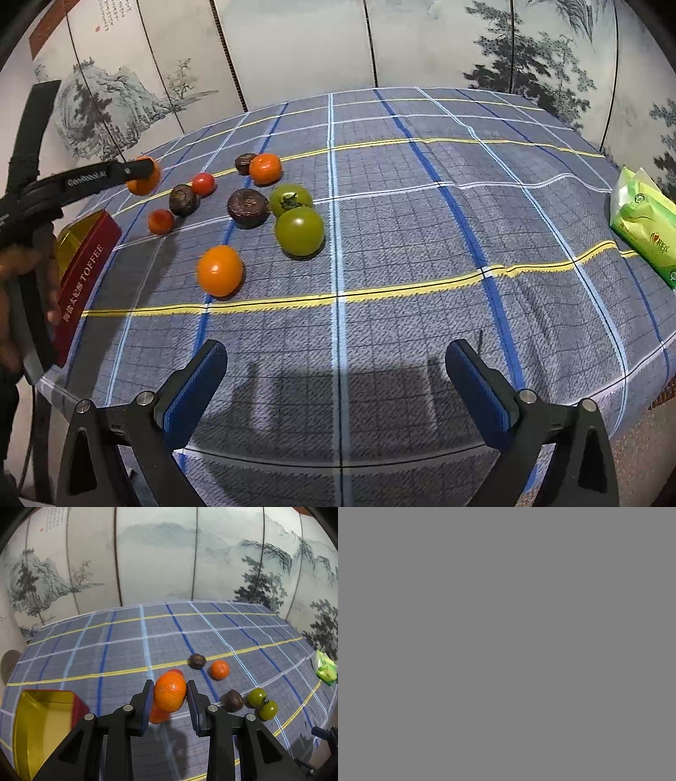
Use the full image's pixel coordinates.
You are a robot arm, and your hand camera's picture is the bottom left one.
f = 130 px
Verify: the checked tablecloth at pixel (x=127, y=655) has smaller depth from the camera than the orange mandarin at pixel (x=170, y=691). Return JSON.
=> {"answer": false}
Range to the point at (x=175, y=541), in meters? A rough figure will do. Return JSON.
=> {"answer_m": 0.59}
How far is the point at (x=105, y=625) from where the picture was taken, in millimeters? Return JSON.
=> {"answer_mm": 397}
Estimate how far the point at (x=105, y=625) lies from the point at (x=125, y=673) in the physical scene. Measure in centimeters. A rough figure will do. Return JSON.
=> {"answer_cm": 23}
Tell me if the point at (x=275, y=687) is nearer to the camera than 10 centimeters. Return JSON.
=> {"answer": false}
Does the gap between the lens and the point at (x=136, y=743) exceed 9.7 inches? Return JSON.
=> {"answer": false}
